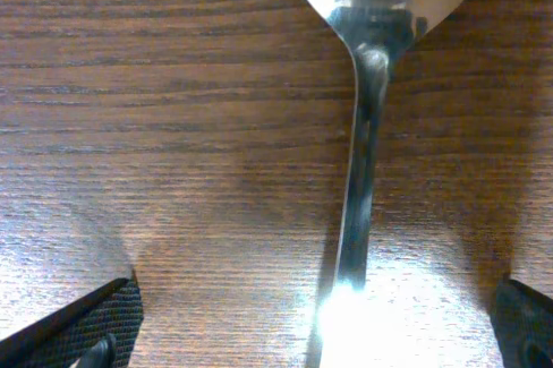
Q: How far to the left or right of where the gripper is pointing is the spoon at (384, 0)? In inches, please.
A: Roughly 0.5 in to the right for the spoon at (384, 0).
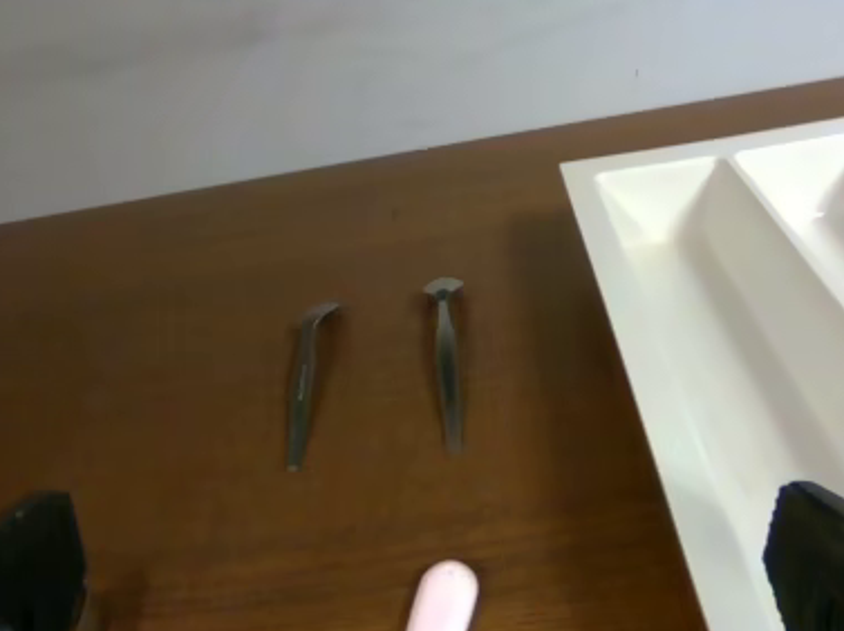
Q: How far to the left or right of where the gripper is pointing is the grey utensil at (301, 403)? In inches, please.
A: Roughly 2.6 in to the left for the grey utensil at (301, 403).
